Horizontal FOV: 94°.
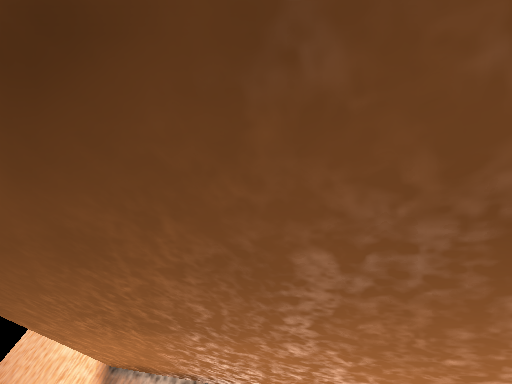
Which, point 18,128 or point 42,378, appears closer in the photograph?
point 18,128

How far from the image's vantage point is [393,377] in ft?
2.406

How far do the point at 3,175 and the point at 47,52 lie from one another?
0.325 meters

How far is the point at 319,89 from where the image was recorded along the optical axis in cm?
23.6

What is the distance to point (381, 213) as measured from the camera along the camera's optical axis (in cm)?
32.2

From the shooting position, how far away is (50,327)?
1.360 m

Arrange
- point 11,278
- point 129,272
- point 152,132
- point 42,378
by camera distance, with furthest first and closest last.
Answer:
point 42,378 > point 11,278 > point 129,272 > point 152,132

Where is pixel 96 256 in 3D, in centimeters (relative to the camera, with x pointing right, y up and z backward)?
(-40.0, -16.2, -60.1)

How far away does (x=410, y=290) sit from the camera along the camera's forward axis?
42.2 centimetres

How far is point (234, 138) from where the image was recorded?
29.3cm

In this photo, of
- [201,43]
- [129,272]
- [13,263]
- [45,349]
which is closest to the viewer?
[201,43]

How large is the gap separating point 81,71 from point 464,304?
67.1cm

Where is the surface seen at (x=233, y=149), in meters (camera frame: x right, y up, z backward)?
(-0.029, 0.054, -0.304)

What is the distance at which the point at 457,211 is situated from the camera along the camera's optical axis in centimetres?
29.5

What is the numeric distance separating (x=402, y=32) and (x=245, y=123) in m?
0.163

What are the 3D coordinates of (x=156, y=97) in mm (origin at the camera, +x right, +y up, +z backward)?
(-116, 110, -278)

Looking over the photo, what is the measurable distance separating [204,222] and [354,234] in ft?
0.802

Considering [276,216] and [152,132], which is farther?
[276,216]

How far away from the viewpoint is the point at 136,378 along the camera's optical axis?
1.753 metres

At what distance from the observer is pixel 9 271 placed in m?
0.831

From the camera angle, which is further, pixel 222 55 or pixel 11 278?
pixel 11 278

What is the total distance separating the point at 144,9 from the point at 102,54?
0.075m

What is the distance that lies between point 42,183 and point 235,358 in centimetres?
92.4
